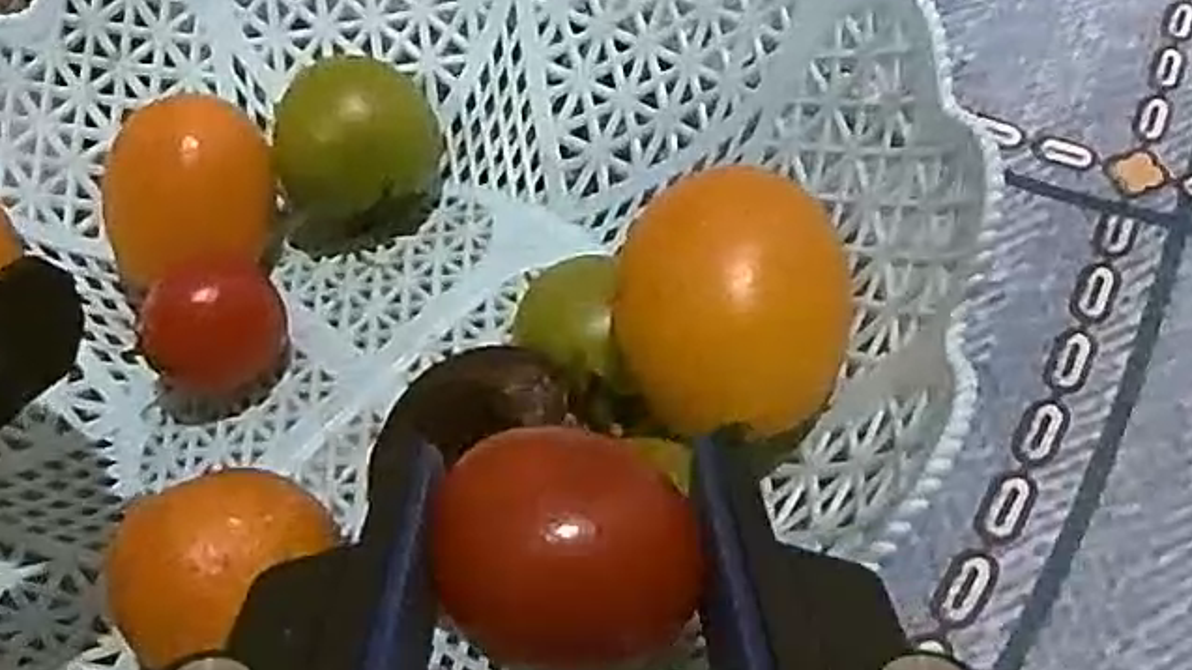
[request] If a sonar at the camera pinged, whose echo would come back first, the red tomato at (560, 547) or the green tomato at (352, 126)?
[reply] the red tomato
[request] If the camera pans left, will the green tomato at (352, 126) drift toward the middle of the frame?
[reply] yes
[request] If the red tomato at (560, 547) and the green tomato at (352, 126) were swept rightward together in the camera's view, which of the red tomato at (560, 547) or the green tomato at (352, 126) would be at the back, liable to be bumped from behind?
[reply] the green tomato
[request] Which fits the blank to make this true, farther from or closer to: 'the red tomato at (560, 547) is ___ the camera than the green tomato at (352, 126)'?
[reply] closer to
